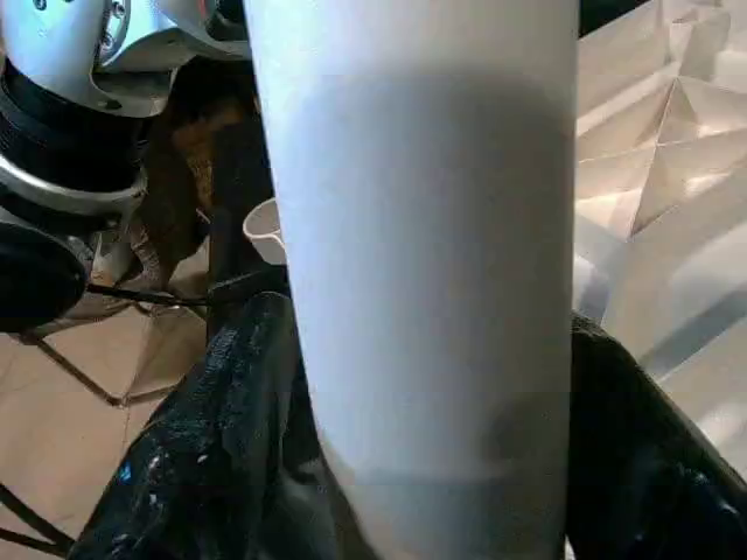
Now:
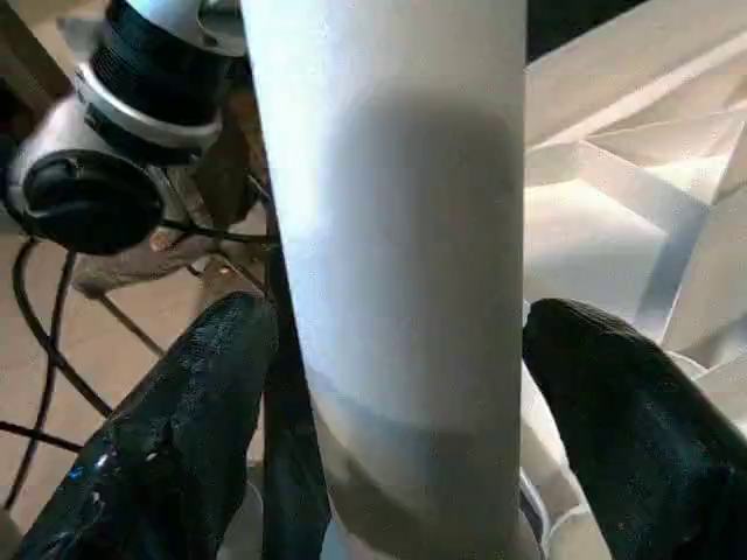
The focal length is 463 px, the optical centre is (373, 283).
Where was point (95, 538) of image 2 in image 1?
on the gripper
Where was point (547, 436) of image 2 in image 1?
hidden
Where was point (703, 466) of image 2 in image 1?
on the gripper
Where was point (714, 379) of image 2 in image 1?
hidden
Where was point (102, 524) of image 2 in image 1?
on the gripper
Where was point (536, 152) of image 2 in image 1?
hidden
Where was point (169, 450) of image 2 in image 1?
on the gripper
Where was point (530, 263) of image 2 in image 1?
hidden
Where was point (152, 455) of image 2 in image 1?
on the gripper
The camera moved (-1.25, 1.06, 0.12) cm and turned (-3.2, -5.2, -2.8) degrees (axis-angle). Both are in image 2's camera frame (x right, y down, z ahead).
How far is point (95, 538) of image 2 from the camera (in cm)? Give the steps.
In image 1: it moves with the camera, so can't triangulate
Depth ≈ 4.5 cm
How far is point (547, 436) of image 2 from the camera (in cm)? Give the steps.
In image 1: hidden, so can't triangulate
Depth ≈ 22.8 cm
